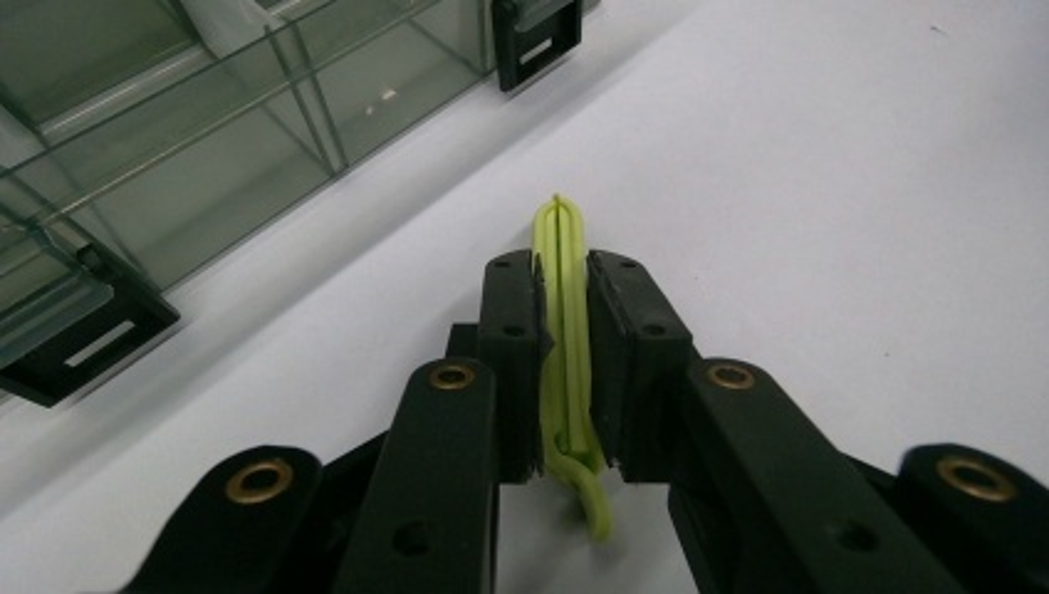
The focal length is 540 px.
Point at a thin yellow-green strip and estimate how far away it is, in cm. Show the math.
Pixel: (567, 325)
Edge pixels: (550, 199), (577, 495)
Apparent size = sqrt((577 - 550)**2 + (495 - 199)**2) = 297 px
Physical size ~ 5.6 cm
Depth = focal length * physical size / apparent size = 540 * 5.6 / 297 = 10.2 cm
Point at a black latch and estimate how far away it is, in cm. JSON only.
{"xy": [535, 43], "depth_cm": 13.4}
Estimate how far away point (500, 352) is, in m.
0.07
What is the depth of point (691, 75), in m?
0.15
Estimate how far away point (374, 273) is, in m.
0.12
